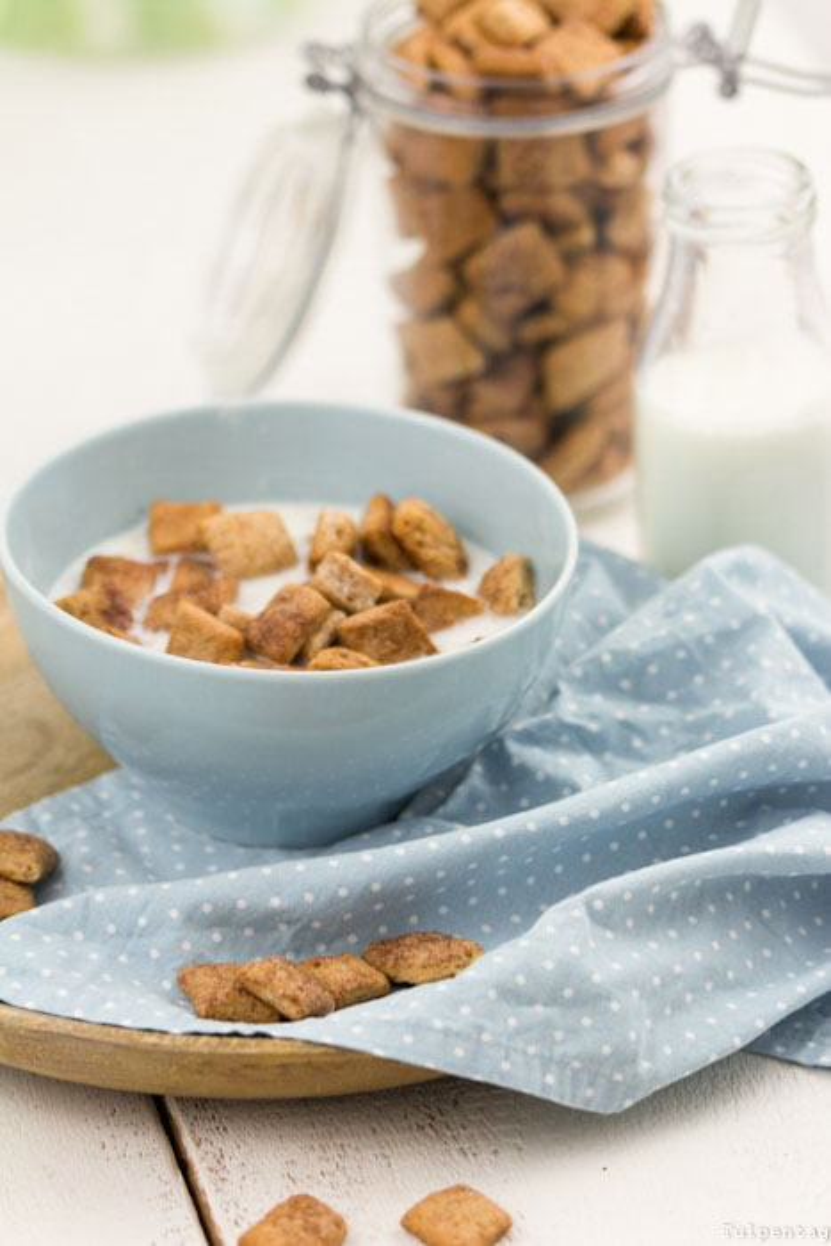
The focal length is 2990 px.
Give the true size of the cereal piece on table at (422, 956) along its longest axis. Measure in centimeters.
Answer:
approx. 2.5cm
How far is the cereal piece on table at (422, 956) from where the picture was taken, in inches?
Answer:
approx. 24.6in
